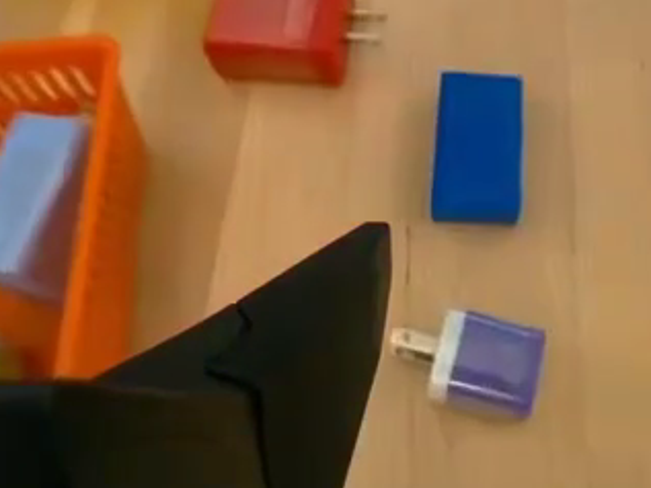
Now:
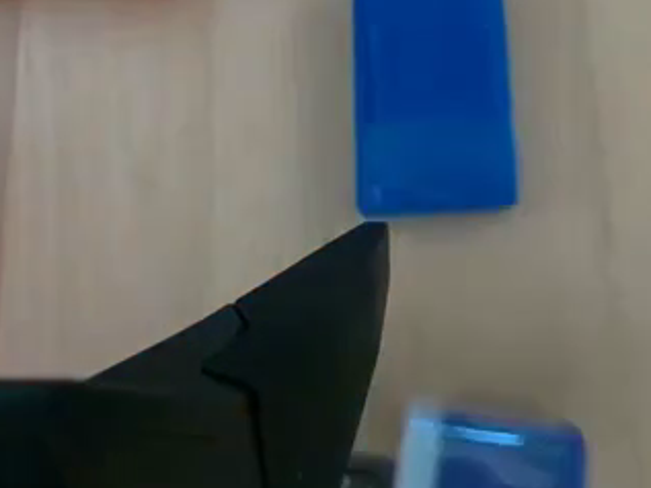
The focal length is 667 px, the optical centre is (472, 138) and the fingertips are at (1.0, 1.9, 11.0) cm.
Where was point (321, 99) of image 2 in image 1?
[413, 156]
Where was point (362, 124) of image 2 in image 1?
[437, 169]
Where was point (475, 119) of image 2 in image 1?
[499, 172]
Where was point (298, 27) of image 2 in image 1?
[404, 114]
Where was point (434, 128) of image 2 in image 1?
[477, 172]
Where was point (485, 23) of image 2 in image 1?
[510, 117]
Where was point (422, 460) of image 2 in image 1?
[452, 331]
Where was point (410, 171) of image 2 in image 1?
[460, 197]
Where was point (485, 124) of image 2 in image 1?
[504, 175]
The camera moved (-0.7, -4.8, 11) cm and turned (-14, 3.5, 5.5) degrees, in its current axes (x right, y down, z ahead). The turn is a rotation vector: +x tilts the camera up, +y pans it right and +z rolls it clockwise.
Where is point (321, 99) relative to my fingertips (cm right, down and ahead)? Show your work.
Same point in image 1: (413, 156)
Lens distortion: small
Without the rotation = (413, 156) rotated by (14, -3.5, -5.5) degrees = (364, -2)
Shift in y = -2 - 99 = -101 px
Pixels from centre = -2 - 138 = -140 px
Depth = (focal length * move down - pixels from centre * move ahead) / shift = (667 * (-4.8) - (-140) * 11) / (-101) = (-3201.6 - (-1540)) / (-101) = -1661.6 / (-101) = 16.5 cm
Right of the camera = (x - centre x) * depth / focal length = (321 - 472) * 16.5 / 667 = -3.7 cm
Down from the camera = (y - centre y) * depth / focal length = (99 - 138) * 16.5 / 667 = -1.0 cm
From the fingertips = (right, down, depth) - fingertips = (-3.7, -1.0, 16.5) - (1.0, 1.9, 11.0) = (-4.7, -2.9, 5.5) cm
Between the fingers? no
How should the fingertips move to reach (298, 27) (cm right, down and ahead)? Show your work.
Same point in image 1: (404, 114)
Lens distortion: small
Without the rotation = (404, 114) rotated by (14, -3.5, -5.5) degrees = (349, -46)
Shift in y = -46 - 27 = -73 px
Pixels from centre = -46 - 138 = -184 px
Depth = (focal length * move down - pixels from centre * move ahead) / shift = (667 * (-4.8) - (-184) * 11) / (-73) = (-3201.6 - (-2024)) / (-73) = -1177.6 / (-73) = 16.1 cm
Right of the camera = (x - centre x) * depth / focal length = (298 - 472) * 16.1 / 667 = -4.2 cm
Down from the camera = (y - centre y) * depth / focal length = (27 - 138) * 16.1 / 667 = -2.7 cm
From the fingertips = (right, down, depth) - fingertips = (-4.2, -2.7, 16.1) - (1.0, 1.9, 11.0) = (-5.2, -4.6, 5.1) cm
Between the fingers? no
